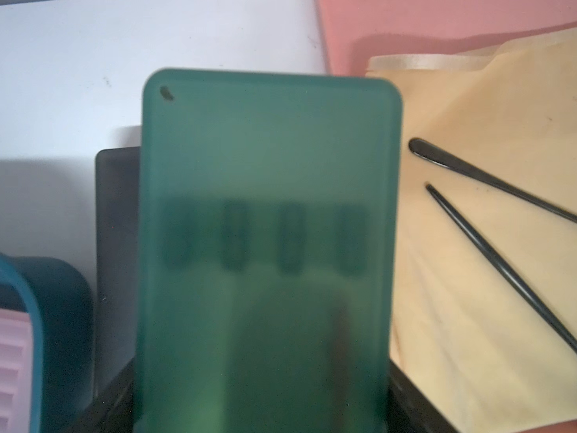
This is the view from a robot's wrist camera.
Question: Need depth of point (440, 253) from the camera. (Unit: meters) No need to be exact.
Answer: Roughly 0.20 m from the viewpoint.

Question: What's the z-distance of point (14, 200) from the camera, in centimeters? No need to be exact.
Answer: 19 cm, roughly.

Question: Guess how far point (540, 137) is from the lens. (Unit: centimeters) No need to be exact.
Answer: The depth is 22 cm.

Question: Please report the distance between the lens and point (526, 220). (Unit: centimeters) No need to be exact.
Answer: Roughly 21 cm.

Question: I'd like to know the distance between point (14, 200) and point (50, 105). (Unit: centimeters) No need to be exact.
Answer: 8 cm

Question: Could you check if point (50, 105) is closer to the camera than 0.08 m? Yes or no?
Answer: No

